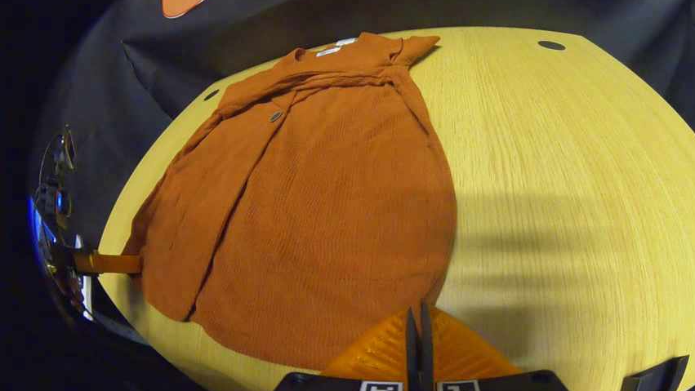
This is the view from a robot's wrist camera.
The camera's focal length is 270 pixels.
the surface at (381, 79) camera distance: 31.7 cm
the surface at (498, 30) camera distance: 40.0 cm
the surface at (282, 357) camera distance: 14.8 cm
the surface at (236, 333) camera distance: 16.7 cm
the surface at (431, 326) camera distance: 10.6 cm
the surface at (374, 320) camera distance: 14.6 cm
